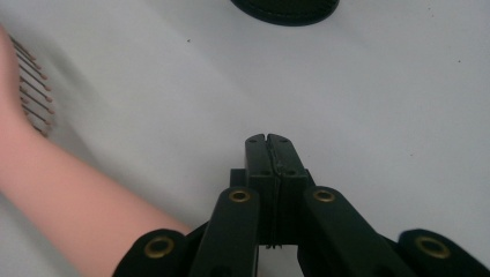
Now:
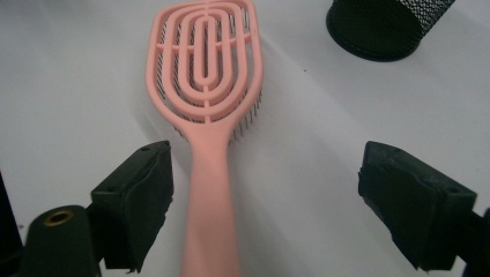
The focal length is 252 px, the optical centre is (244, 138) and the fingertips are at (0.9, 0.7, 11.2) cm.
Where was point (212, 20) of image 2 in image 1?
out of view
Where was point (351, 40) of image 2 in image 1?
[252, 1]
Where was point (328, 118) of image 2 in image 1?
[215, 101]
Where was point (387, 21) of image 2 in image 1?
out of view
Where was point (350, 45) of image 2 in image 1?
[251, 6]
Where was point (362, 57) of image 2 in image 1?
[267, 21]
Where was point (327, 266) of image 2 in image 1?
out of view
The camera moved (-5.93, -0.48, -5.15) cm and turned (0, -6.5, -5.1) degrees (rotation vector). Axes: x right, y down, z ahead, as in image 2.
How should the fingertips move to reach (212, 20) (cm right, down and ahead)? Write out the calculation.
Same point in image 1: out of view, so can't triangulate
Depth by eye: about 17.3 cm
Right of the camera = (x - centre x) * depth / focal length = (212 - 244) * 17.3 / 252 = -2.2 cm
Down from the camera = (y - centre y) * depth / focal length = (20 - 138) * 17.3 / 252 = -8.1 cm
From the fingertips = (right, down, depth) - fingertips = (-2.2, -8.1, 17.3) - (0.9, 0.7, 11.2) = (-3.1, -8.8, 6.1) cm
If I closed now, would that point be between the fingertips? no
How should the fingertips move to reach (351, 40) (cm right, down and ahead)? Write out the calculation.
Same point in image 1: (252, 1)
Lens distortion: small
Without the rotation = (252, 1) rotated by (0, 6.5, 5.1) degrees = (293, 2)
Parallax in x = 293 - 351 = -58 px
Pixels from centre = 293 - 244 = 49 px
Depth = (focal length * move right - pixels from centre * move ahead) / parallax = (252 * (-5.93) - 49 * (-5.15)) / (-58) = (-1494.36 - (-252.35)) / (-58) = -1242.01 / (-58) = 21.4 cm
Right of the camera = (x - centre x) * depth / focal length = (351 - 244) * 21.4 / 252 = 9.1 cm
Down from the camera = (y - centre y) * depth / focal length = (40 - 138) * 21.4 / 252 = -8.3 cm
From the fingertips = (right, down, depth) - fingertips = (9.1, -8.3, 21.4) - (0.9, 0.7, 11.2) = (8.2, -9.0, 10.2) cm
If I closed now, would that point be between the fingertips? no
